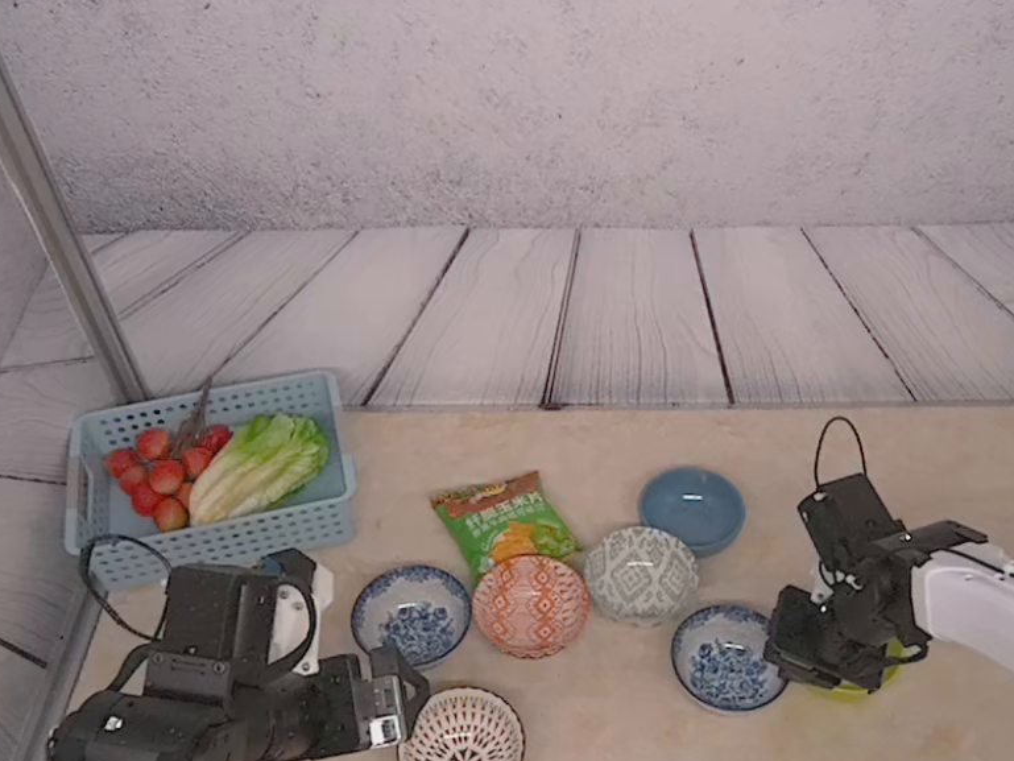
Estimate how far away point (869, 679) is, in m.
0.851
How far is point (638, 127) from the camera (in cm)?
99.3
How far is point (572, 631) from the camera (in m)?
1.009
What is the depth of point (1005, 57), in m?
0.941
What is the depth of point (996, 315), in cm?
117.0
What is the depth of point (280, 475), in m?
1.104
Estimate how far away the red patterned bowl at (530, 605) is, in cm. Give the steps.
Edge pixels: (474, 605), (586, 605)
Physical size ≈ 11.5 cm
Apparent size = 586 − 474 = 112 px
Focal length ≈ 1000 px
Distance from the camera = focal length × physical size ÷ apparent size = 1000 × 11.5 ÷ 112 = 102.7 cm
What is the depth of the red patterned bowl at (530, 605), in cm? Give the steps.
Edge pixels: (530, 554), (530, 656)
Physical size ≈ 10.4 cm
Apparent size = 656 − 554 = 102 px
Distance from the camera = focal length × physical size ÷ apparent size = 1000 × 10.4 ÷ 102 = 102.0 cm
